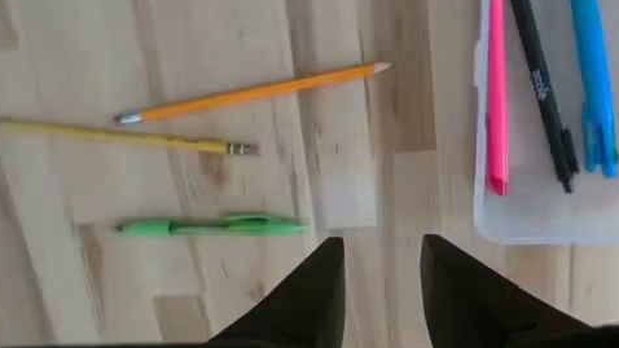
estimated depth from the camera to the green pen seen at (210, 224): 12.1 in
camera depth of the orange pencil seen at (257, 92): 11.0 in
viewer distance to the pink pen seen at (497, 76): 10.2 in
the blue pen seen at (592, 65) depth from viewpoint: 9.3 in
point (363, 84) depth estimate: 10.8 in
